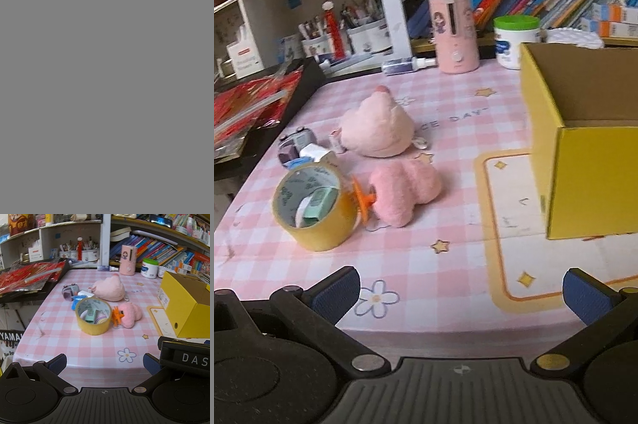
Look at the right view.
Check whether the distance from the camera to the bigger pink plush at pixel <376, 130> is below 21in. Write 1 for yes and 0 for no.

1

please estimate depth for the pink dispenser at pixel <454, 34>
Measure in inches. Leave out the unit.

20.9

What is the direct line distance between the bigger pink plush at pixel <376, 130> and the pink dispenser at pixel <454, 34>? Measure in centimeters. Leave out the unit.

30.9

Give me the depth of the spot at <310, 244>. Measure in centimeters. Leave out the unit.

30.7

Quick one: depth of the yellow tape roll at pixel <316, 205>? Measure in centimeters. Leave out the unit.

34.0

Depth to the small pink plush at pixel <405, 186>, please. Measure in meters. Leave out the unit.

0.305

